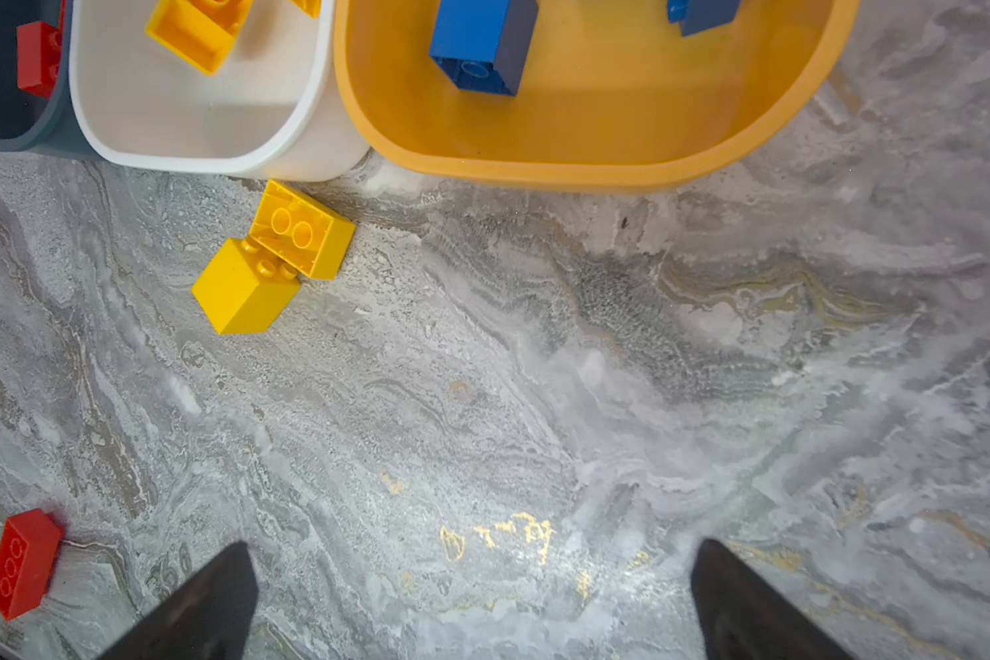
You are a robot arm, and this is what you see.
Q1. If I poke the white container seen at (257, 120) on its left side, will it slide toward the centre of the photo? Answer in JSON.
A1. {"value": "yes"}

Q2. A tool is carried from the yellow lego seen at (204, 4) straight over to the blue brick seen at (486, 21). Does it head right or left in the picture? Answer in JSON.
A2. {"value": "right"}

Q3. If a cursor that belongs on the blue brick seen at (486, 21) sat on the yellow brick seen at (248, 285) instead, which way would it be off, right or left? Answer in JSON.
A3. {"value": "left"}

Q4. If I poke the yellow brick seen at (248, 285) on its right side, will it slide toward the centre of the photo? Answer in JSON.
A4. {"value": "no"}

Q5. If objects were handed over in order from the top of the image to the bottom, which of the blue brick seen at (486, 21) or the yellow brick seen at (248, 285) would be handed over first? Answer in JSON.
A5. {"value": "the blue brick"}

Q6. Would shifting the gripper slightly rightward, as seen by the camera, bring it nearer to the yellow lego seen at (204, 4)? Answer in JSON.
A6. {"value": "no"}

